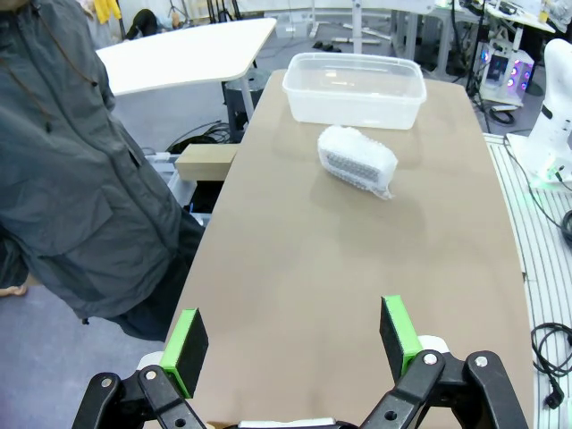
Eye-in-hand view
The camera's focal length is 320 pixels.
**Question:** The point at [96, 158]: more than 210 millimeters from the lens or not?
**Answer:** Yes

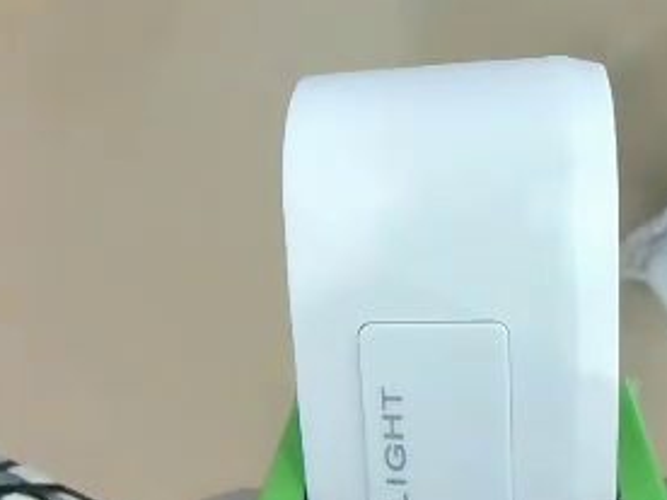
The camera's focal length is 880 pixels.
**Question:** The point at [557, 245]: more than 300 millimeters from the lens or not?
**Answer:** No

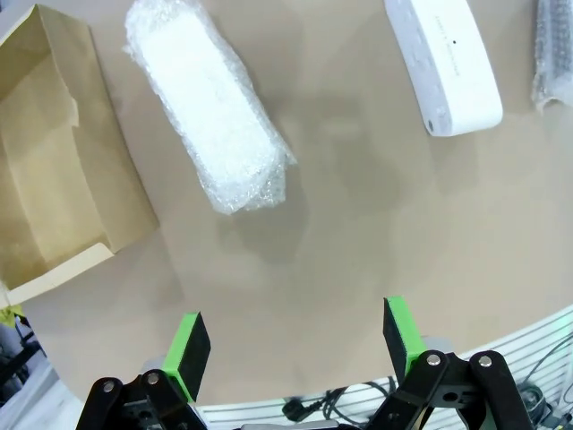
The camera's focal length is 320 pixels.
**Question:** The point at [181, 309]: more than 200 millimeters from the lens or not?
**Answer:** Yes

